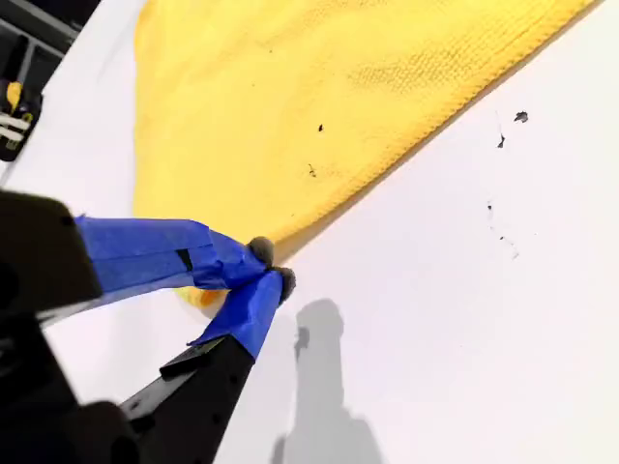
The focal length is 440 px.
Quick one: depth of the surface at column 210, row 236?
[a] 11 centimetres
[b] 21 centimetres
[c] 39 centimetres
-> a
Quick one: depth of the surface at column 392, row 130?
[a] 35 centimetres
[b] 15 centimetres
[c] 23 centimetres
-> b
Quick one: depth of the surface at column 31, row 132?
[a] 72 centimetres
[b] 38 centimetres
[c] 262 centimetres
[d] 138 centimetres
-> a
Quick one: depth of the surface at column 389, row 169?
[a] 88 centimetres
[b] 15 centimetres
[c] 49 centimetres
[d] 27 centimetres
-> b
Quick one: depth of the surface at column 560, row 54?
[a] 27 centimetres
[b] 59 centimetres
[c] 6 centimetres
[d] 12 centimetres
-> d
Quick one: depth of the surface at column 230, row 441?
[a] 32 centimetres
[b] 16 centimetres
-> b
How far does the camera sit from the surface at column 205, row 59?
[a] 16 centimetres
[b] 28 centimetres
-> b
